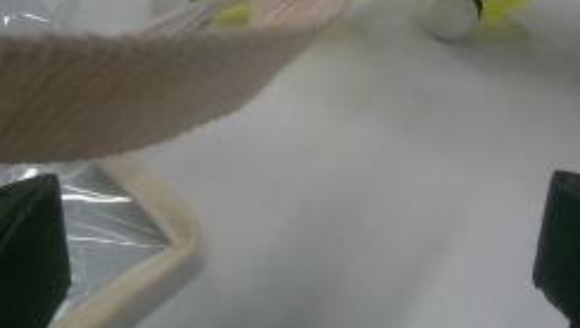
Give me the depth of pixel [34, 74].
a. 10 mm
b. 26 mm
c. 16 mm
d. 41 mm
d
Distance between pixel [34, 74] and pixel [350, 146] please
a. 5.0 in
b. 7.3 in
b
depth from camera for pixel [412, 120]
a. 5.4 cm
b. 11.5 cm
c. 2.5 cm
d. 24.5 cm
d
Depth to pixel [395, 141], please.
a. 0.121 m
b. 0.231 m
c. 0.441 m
b
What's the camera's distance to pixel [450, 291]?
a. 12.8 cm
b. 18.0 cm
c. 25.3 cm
b
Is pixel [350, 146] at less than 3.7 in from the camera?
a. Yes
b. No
b
